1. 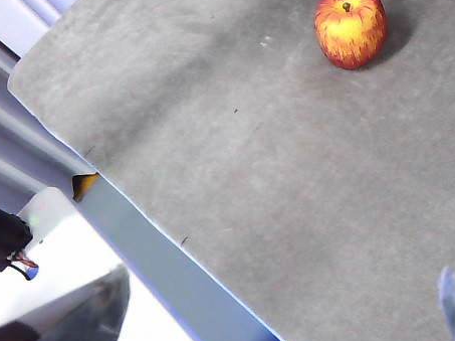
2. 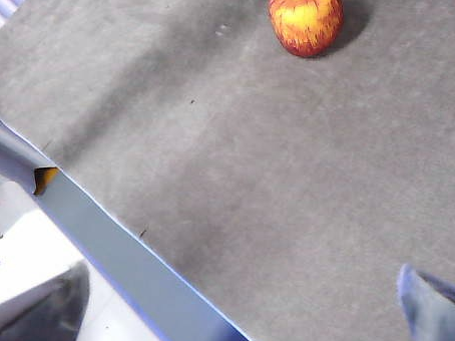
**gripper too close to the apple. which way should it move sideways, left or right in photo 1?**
left

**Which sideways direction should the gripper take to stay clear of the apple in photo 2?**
left

